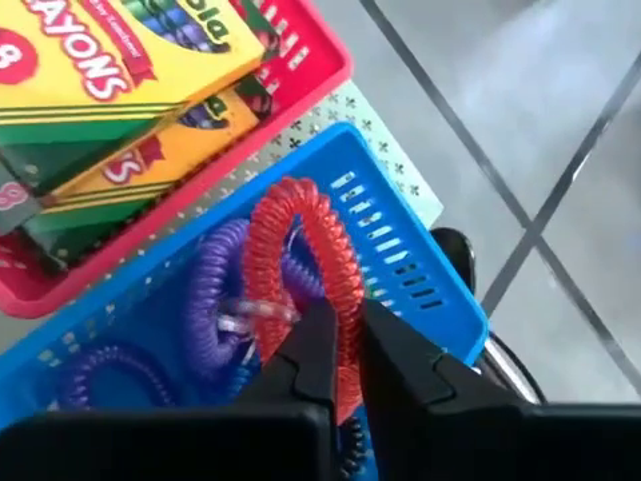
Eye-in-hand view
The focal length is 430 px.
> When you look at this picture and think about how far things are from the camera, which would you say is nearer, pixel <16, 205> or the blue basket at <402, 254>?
pixel <16, 205>
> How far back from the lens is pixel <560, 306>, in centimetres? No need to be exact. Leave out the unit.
208
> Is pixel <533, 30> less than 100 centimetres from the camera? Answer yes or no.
No
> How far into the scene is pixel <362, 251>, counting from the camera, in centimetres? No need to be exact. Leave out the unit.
20
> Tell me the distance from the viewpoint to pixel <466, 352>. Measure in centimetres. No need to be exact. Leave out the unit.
18
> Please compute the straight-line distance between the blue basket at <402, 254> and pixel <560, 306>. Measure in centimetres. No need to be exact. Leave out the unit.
222
